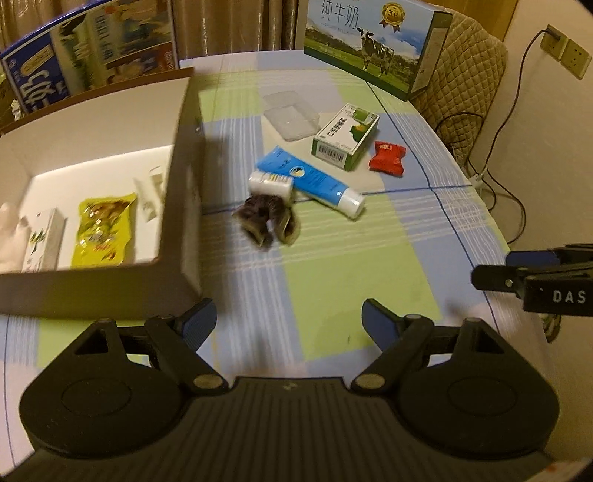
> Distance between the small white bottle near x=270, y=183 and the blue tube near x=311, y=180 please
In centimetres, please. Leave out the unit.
5.4
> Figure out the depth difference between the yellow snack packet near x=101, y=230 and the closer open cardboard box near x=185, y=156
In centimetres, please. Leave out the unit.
3.8
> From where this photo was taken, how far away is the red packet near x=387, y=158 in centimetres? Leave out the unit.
33.8
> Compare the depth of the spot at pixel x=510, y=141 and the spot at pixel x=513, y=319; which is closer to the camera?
spot at pixel x=513, y=319
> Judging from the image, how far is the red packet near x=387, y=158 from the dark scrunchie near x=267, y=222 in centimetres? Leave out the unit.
18.7
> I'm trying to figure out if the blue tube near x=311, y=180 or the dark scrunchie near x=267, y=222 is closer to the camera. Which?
dark scrunchie
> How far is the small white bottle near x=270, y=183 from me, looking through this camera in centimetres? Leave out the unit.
29.3
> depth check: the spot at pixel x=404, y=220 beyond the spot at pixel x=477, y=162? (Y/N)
N.
